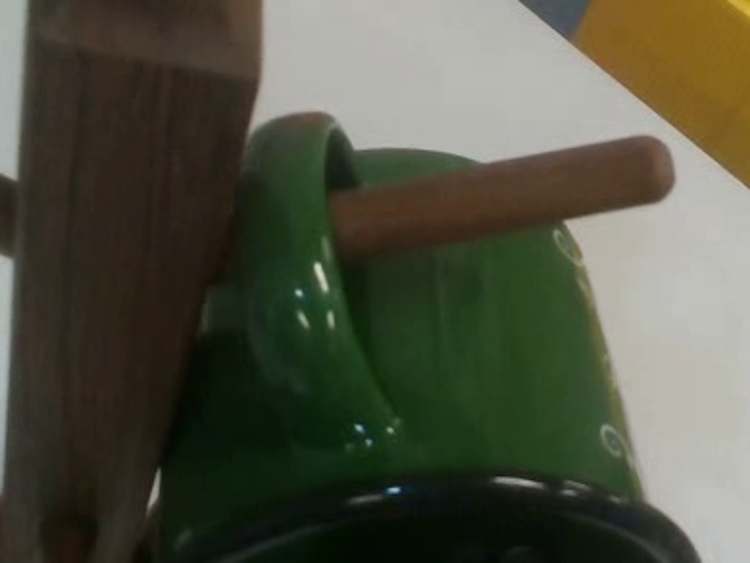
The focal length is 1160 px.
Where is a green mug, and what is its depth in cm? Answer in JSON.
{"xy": [400, 427], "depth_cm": 15.8}
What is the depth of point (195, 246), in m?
0.140
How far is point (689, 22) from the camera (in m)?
0.893
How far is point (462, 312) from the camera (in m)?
0.175
